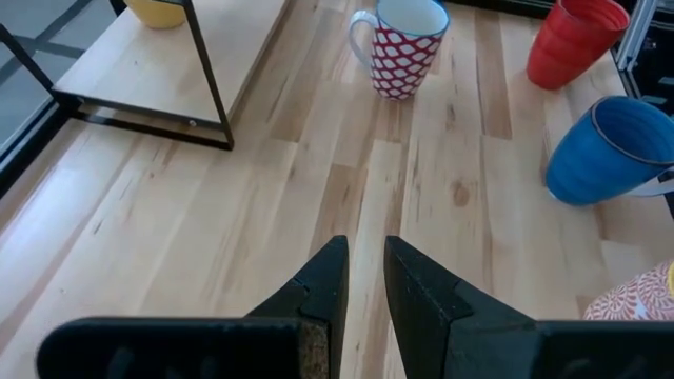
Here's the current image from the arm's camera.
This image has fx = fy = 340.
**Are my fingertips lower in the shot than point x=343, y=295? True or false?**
False

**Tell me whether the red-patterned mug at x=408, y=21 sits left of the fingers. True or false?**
False

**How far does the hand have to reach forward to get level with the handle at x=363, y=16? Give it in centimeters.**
34.7 cm

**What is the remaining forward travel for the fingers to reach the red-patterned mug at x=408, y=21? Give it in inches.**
14.2 in

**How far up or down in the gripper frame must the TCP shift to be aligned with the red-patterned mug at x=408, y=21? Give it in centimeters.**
Up by 11.0 cm

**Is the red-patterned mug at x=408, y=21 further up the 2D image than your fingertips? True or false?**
True

